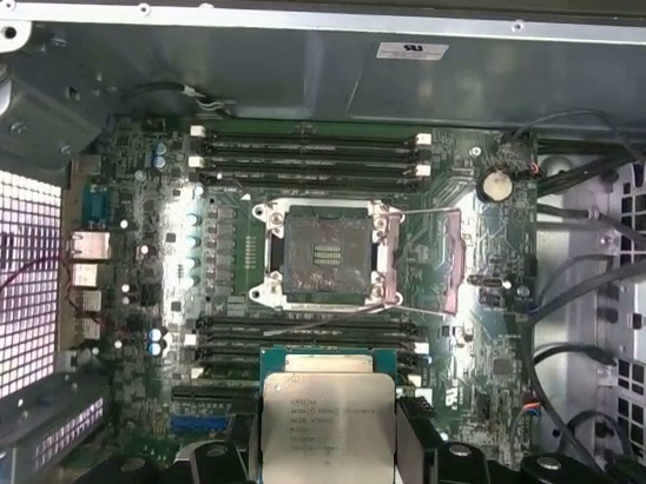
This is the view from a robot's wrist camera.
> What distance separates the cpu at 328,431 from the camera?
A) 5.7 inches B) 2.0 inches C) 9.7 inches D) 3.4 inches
A
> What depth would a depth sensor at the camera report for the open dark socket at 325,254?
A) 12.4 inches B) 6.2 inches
A
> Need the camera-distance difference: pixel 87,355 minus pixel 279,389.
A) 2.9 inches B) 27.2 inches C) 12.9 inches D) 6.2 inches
D
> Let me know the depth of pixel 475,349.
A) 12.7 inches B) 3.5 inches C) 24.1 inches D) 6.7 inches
A
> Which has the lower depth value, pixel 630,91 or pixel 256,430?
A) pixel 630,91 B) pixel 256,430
B
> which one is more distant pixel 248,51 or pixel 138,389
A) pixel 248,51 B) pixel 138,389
B
